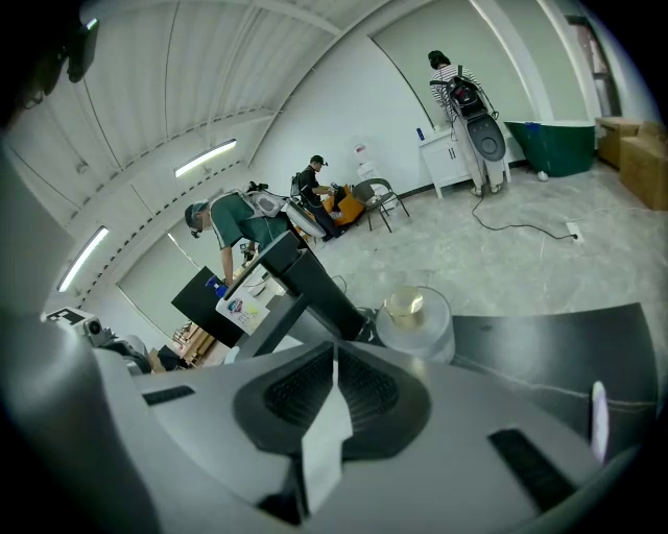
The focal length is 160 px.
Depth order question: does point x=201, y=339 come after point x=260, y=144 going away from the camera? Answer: no
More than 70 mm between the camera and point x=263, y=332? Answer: yes
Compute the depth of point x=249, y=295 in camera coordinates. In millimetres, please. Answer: 392
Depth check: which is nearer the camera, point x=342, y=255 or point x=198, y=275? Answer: point x=198, y=275
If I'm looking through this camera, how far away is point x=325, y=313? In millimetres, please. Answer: 185
